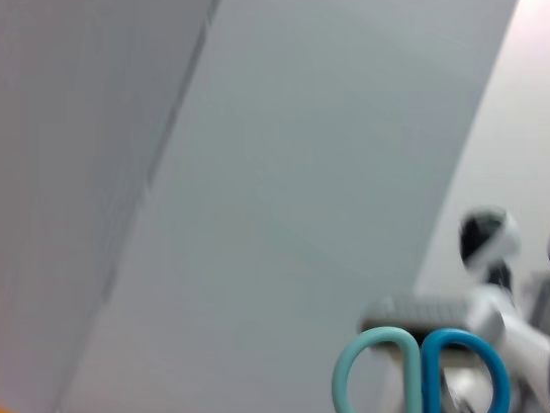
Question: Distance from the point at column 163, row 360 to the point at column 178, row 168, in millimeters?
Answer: 262

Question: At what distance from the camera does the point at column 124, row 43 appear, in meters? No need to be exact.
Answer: 0.66

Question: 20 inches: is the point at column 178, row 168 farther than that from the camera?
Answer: Yes.

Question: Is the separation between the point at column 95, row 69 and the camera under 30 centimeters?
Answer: No.

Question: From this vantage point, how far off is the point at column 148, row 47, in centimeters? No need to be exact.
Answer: 72

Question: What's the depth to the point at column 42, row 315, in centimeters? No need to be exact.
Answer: 69

